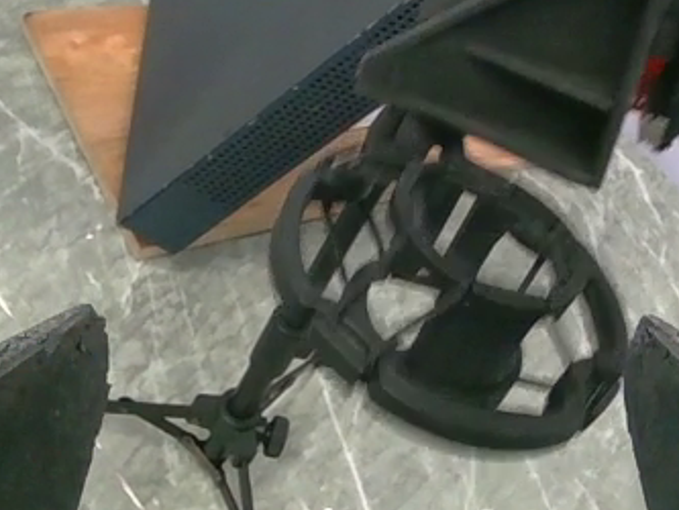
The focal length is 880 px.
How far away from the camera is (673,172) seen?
2.870ft

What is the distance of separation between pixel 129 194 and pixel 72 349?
16.28 inches

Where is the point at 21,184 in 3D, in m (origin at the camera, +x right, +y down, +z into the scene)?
(-0.201, -0.045, 0.574)

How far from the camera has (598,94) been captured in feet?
0.775

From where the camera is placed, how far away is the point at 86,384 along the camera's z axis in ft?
0.462

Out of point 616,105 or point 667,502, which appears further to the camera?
point 616,105

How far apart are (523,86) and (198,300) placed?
0.359m

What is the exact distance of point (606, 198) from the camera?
783 mm

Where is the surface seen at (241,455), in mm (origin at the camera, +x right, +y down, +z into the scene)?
(-49, 103, 463)

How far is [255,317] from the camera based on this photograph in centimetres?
57.7

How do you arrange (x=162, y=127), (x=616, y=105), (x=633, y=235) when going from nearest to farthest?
(x=616, y=105), (x=162, y=127), (x=633, y=235)

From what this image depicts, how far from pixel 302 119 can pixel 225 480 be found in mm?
202

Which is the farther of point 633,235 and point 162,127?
point 633,235

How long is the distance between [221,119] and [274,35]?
56mm

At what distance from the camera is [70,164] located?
0.597 meters

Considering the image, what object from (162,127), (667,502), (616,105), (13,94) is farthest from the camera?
(13,94)

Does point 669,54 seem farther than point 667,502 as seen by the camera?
Yes

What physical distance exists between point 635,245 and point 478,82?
55.6cm

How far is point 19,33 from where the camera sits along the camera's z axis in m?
0.651

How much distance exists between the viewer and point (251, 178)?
1.658 ft

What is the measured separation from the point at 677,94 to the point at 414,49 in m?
0.077

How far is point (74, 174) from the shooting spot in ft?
1.945

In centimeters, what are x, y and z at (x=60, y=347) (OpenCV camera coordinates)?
(-4.0, 1.3, 12.9)
